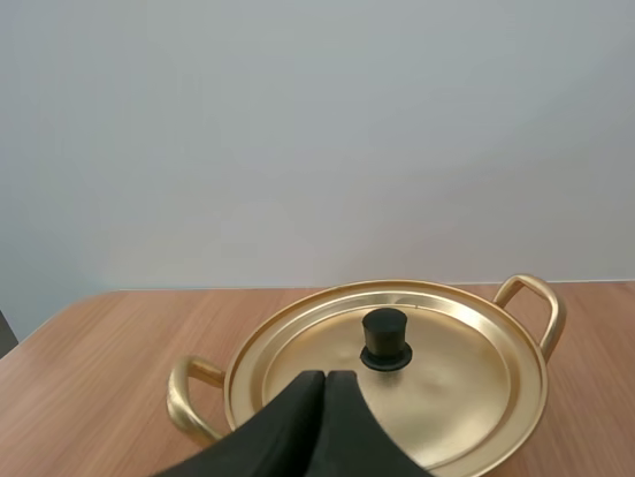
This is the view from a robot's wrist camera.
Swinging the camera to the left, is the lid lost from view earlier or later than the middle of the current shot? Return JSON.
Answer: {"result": "earlier"}
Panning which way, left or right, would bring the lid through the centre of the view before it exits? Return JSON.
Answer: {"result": "right"}
